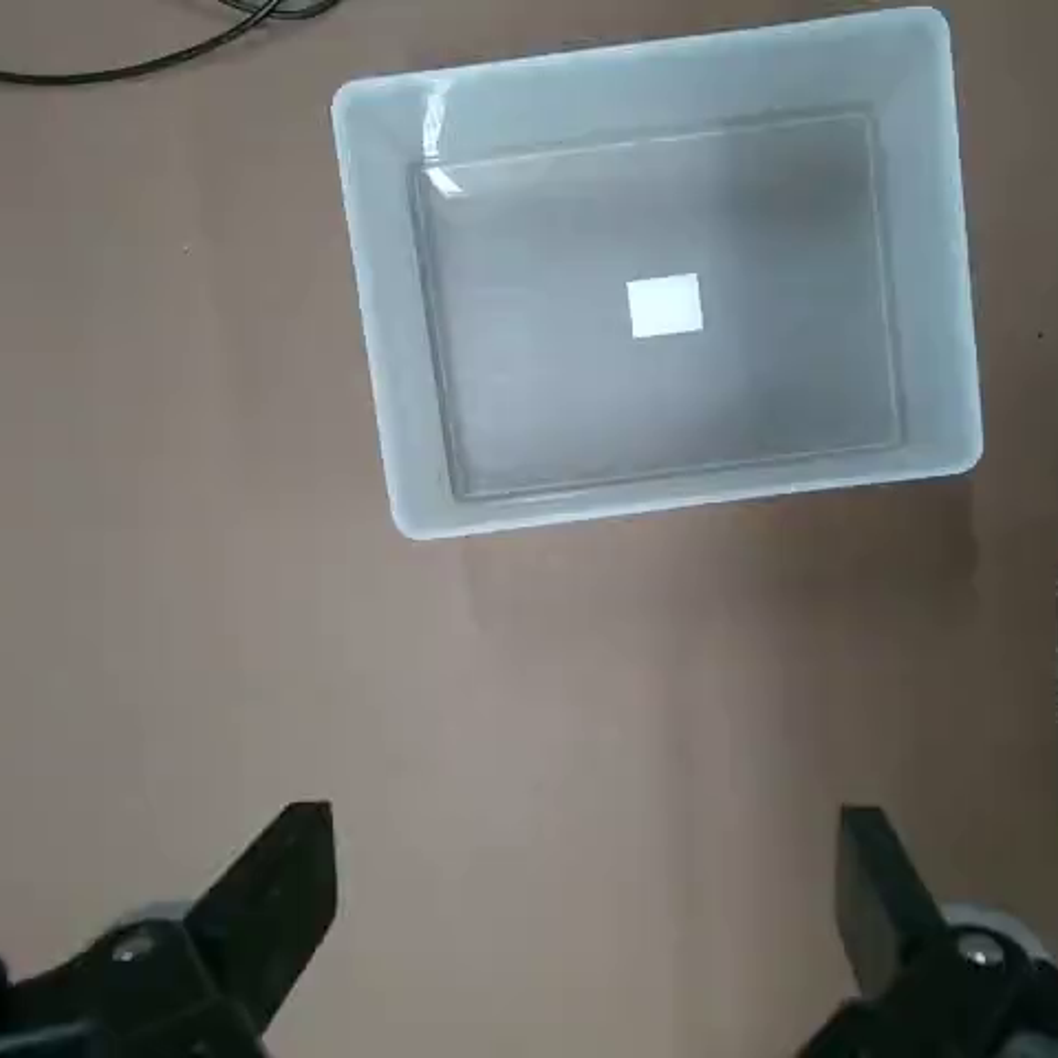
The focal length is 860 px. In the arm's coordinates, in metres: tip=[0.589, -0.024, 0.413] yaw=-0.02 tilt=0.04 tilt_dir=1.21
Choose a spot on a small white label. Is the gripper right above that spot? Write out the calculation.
Small white label: at (664, 307)
Spot straight below the gripper: (626, 560)
Gap right in the image ~ 0.025 m
Gap up in the image ~ 0.165 m
Image right, in the arm's axes = (cos(yaw), sin(yaw)) = (cos(-0.02), sin(-0.02)) = (1.000, -0.020)
Image up, in the arm's axes = (-sin(yaw), cos(yaw)) = (0.020, 1.000)
Move = gap right * image right + gap up * image up = 0.025 * (1.000, -0.020) + 0.165 * (0.020, 1.000) = (0.028, 0.165) m
Goal = tip + move = (0.589, -0.024) + (0.028, 0.165) = (0.617, 0.141) m
Distance to move = sqrt(0.028**2 + 0.165**2) = 0.167 m
Lined up (within 0.02 m)? 0.167 >= 0.02, so no
